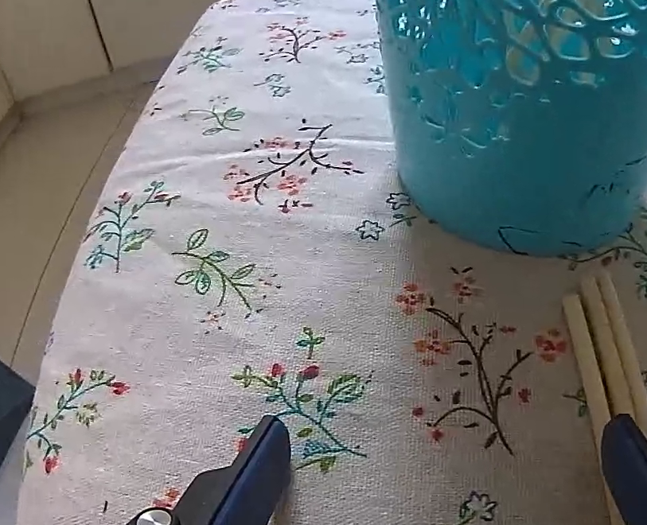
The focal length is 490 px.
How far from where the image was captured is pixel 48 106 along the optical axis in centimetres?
120.6

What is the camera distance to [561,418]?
11.7 centimetres

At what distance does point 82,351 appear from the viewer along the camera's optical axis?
15.4 cm

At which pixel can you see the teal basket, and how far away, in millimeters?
[550,17], 87 millimeters

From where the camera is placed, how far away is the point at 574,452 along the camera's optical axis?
0.360 feet

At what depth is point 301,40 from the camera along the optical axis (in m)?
0.27

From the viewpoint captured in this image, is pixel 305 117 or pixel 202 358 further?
pixel 305 117

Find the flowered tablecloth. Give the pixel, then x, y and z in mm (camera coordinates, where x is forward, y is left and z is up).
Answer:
[303,287], at (158, 6, -8)

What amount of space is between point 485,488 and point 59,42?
1.35 m

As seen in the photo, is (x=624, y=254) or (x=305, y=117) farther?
(x=305, y=117)

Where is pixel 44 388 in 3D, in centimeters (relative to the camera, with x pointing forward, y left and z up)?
(14.7, 10.0, -4.0)

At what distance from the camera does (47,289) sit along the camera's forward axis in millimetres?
793

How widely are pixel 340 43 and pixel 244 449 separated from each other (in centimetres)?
23.2

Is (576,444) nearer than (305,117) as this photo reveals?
Yes

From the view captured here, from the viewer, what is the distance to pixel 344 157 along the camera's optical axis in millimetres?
197

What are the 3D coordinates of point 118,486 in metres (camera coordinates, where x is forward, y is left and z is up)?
(0.123, 0.063, -0.061)

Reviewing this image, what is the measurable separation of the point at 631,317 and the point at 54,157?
1238 millimetres

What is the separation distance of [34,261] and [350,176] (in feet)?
2.89

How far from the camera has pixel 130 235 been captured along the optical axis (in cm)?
18.5
